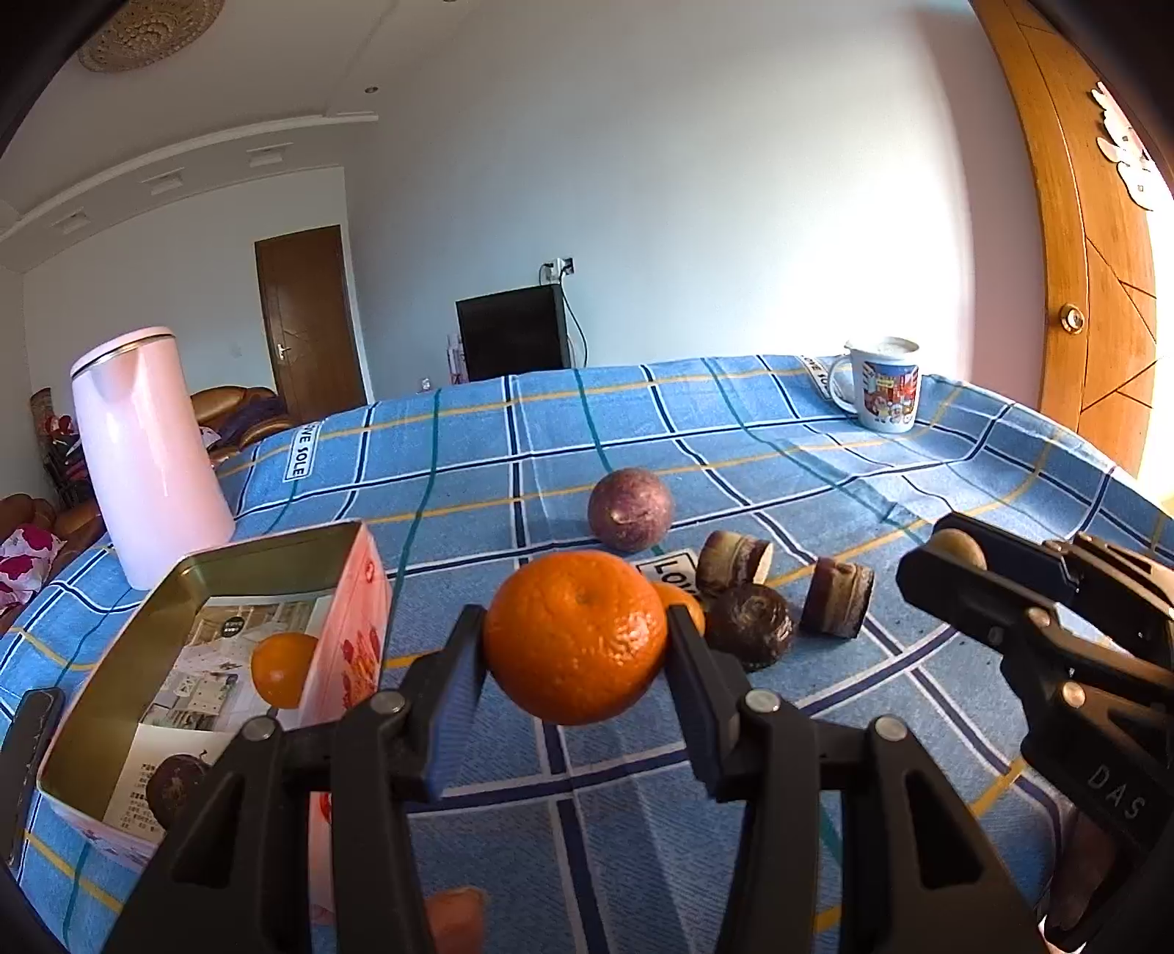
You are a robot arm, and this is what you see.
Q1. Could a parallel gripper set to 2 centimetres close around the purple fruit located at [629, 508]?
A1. No

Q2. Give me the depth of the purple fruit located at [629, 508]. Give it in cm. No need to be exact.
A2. Roughly 24 centimetres.

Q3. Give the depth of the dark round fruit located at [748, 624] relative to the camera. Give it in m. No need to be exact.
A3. Roughly 0.17 metres from the viewpoint.

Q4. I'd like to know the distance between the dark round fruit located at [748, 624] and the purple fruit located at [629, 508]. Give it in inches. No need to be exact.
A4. The distance is about 4 inches.

